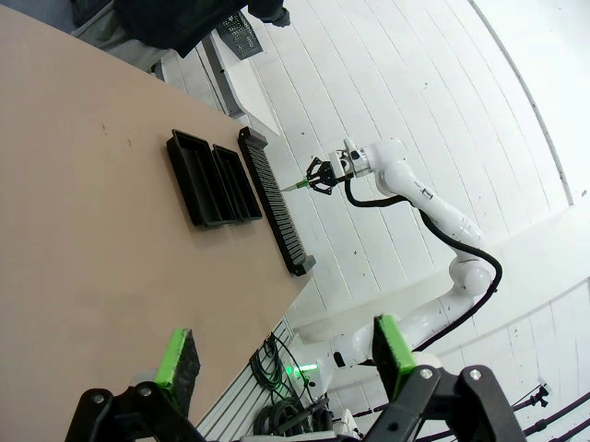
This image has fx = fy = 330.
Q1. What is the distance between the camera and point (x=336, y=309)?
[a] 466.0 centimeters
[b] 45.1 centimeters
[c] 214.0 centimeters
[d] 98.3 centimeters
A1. c

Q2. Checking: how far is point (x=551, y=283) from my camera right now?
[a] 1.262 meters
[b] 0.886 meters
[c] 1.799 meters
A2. c

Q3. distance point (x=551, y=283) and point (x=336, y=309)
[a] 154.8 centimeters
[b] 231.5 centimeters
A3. a

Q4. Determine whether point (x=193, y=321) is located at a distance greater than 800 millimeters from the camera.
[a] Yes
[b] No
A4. b

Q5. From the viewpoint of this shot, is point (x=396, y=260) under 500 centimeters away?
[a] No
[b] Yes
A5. b

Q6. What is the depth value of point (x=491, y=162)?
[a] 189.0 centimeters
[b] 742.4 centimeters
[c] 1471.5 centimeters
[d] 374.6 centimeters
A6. a

